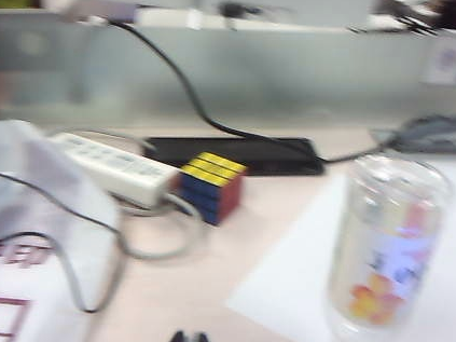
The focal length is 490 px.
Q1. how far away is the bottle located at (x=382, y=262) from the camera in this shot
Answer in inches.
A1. 12.3 in

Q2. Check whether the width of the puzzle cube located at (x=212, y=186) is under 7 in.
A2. Yes

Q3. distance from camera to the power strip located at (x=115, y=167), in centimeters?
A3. 59.0 cm

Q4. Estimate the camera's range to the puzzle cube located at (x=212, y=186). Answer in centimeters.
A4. 54.8 cm

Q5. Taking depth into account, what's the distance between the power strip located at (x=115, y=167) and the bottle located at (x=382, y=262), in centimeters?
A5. 36.9 cm

